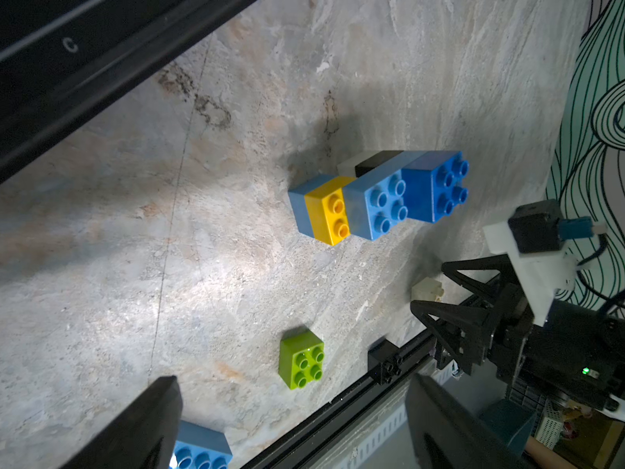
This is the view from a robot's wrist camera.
Input: Compared with the jaws, is the blue brick seen at column 202, row 451 on the left or the right?
Output: left
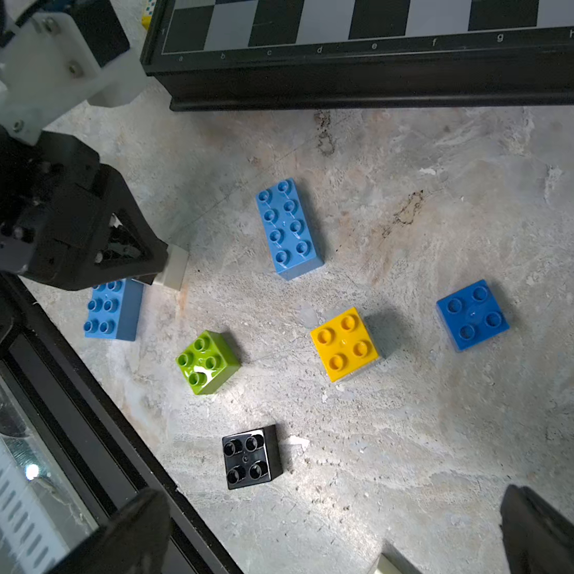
Input: Compared with the jaws, is the oblong light-blue brick on the left or the right?
Output: left
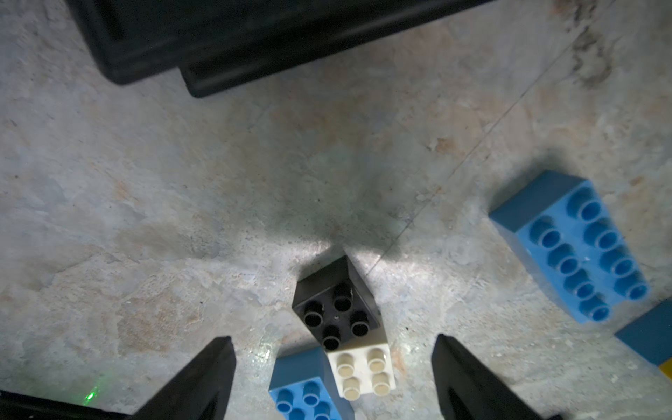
Input: Compared with the jaws, is the white brick seen at column 363, row 374 on the left or the right?
Output: right
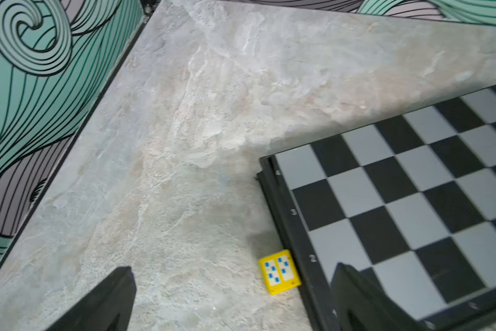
Input: Compared with the jaws, is the small yellow brick on the left or the right?
Output: right
